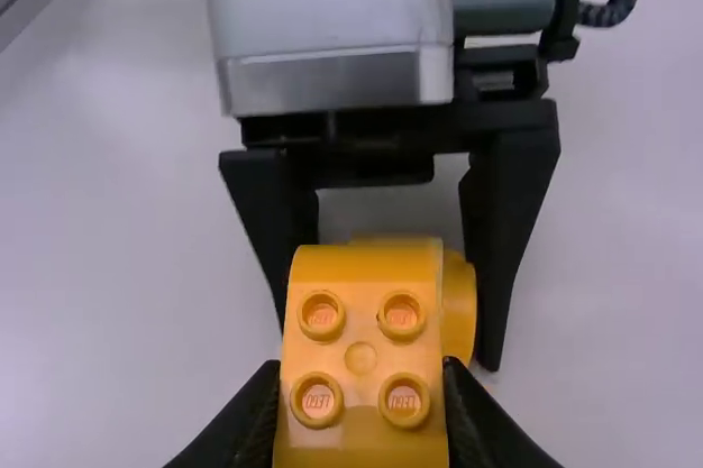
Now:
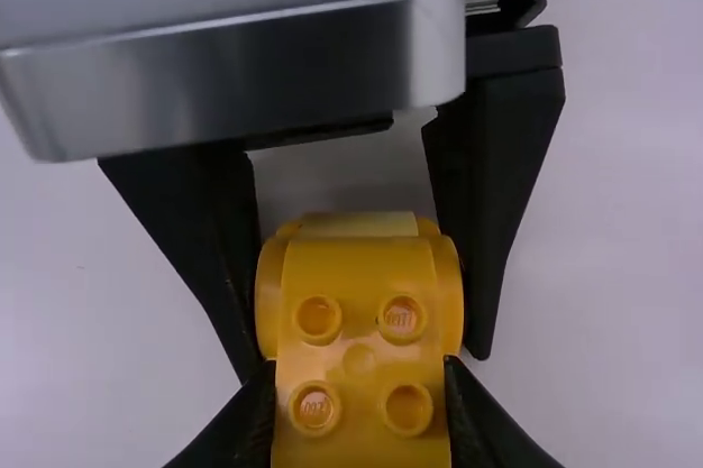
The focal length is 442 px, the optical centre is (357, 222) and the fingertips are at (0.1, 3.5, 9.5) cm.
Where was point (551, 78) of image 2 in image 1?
[549, 135]
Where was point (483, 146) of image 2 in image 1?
[495, 183]
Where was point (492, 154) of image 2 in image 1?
[501, 189]
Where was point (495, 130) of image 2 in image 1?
[504, 171]
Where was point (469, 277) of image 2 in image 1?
[483, 296]
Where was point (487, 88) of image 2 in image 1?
[499, 139]
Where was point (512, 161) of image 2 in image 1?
[515, 195]
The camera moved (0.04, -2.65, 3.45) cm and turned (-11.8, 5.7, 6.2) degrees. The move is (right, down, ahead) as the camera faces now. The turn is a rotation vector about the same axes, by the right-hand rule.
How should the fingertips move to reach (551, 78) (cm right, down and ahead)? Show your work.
In image 1: (549, 135)
Lens distortion: small
Without the rotation = (549, 135) rotated by (11.8, -5.7, -6.2) degrees = (494, 21)
Shift in x = 494 - 551 = -57 px
Pixels from centre = 494 - 357 = 137 px
Depth = (focal length × move right - pixels from centre × move ahead) / shift = (442 × 0.04 - 137 × 3.45) / (-57) = (17.68 - 472.65) / (-57) = -454.97 / (-57) = 8.0 cm
Right of the camera = (x - centre x) × depth / focal length = (551 - 357) × 8.0 / 442 = 3.5 cm
Down from the camera = (y - centre y) × depth / focal length = (78 - 222) × 8.0 / 442 = -2.6 cm
Offset = (right, down, depth) - fingertips = (3.5, -2.6, 8.0) - (0.1, 3.5, 9.5) = (3.4, -6.1, -1.5) cm
Is that point where the fingertips would close? no
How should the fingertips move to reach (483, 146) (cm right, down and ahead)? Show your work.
In image 1: (495, 183)
Lens distortion: small
Without the rotation = (495, 183) rotated by (11.8, -5.7, -6.2) degrees = (443, 78)
Shift in y = 78 - 146 = -68 px
Pixels from centre = 78 - 222 = -144 px
Depth = (focal length × move down - pixels from centre × move ahead) / shift = (442 × (-2.65) - (-144) × 3.45) / (-68) = (-1171.3 - (-496.8)) / (-68) = -674.5 / (-68) = 9.9 cm
Right of the camera = (x - centre x) × depth / focal length = (483 - 357) × 9.9 / 442 = 2.8 cm
Down from the camera = (y - centre y) × depth / focal length = (146 - 222) × 9.9 / 442 = -1.7 cm
Offset = (right, down, depth) - fingertips = (2.8, -1.7, 9.9) - (0.1, 3.5, 9.5) = (2.7, -5.2, 0.4) cm
Is that point where the fingertips would close? no
